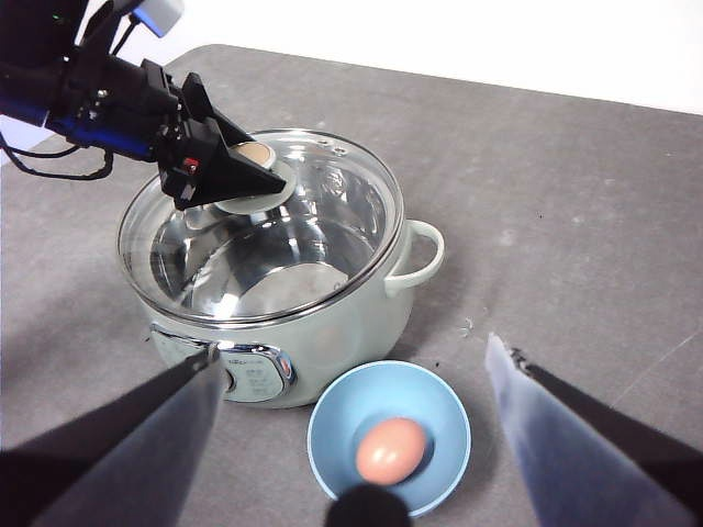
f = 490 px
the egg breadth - 0.059 m
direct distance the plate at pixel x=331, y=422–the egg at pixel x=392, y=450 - 0.055 m
